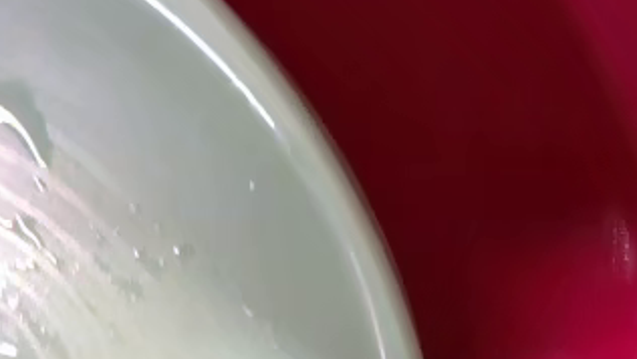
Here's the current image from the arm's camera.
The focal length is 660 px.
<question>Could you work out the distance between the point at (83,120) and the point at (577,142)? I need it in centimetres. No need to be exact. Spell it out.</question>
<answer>Seven centimetres.</answer>
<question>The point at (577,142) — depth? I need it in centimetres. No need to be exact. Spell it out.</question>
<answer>Eight centimetres.</answer>
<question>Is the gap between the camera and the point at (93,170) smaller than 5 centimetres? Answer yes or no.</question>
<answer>No.</answer>
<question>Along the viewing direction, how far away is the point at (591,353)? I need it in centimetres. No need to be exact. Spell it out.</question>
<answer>Nine centimetres.</answer>
